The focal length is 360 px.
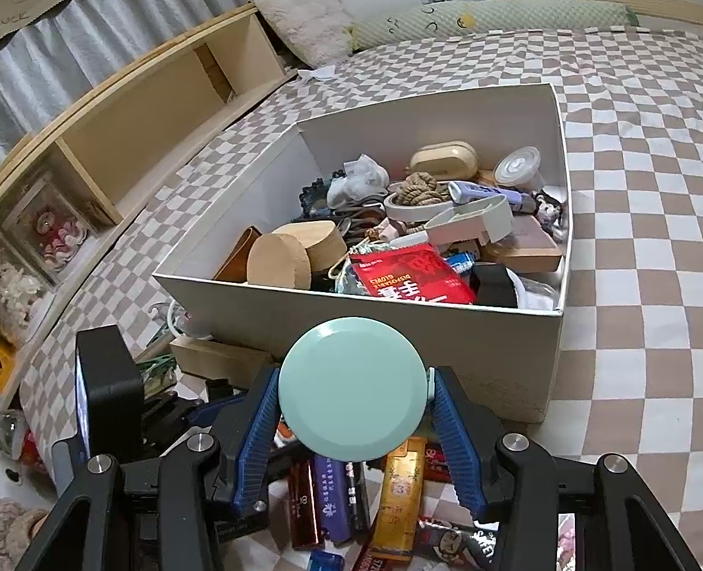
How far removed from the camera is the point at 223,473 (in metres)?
0.07

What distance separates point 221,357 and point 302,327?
0.402 ft

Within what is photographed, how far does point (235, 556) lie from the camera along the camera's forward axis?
0.621 feet

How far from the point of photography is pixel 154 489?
0.06 m

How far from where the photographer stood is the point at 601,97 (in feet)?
1.26

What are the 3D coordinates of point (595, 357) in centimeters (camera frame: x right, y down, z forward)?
(16.5, 4.9, 19.7)

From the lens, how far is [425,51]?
79.4 cm

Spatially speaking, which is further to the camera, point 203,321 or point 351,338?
point 203,321

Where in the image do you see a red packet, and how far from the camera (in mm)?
(412, 279), 215 mm

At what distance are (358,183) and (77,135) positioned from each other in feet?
2.84

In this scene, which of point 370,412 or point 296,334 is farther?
point 296,334

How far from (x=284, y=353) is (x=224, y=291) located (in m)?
0.07

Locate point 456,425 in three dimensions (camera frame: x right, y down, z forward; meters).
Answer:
(0.027, 0.037, 0.085)

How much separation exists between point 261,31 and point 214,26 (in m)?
0.18

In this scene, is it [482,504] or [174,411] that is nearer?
[482,504]

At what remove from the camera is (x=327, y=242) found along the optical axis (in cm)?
27.1

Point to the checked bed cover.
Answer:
(700, 233)

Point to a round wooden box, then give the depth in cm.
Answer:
(279, 261), 26.7 cm

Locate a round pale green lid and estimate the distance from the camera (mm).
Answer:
(351, 389), 109 mm

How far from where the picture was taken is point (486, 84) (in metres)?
0.52

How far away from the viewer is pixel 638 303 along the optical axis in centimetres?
20.3
